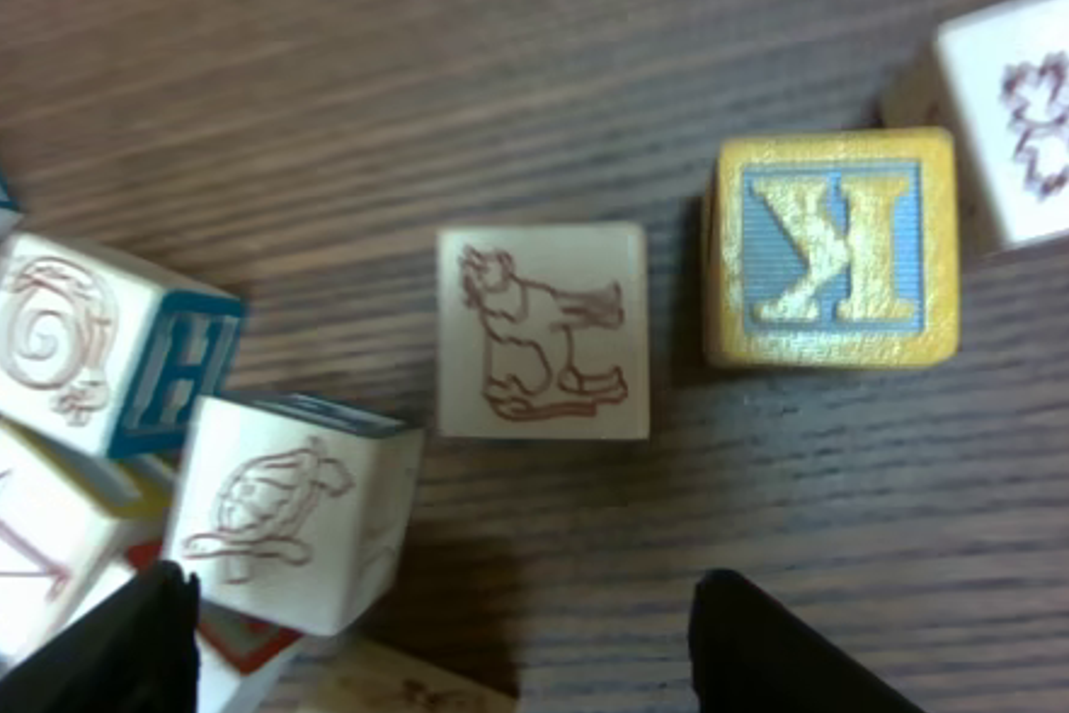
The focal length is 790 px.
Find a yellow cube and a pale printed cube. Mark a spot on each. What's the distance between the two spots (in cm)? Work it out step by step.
Yellow cube: at (830, 204), depth ~ 10.4 cm
Pale printed cube: at (546, 297), depth ~ 11.2 cm
Offset in the image plane ~ 3.9 cm
Depth offset = 11.2 - 10.4 = 0.8 cm
Total distance = sqrt(offset in the image plane**2 + depth offset**2) = sqrt(3.9**2 + 0.8**2) = 4.0 cm
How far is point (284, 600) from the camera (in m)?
0.12
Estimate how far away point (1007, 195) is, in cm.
10.0
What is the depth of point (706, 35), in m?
0.14
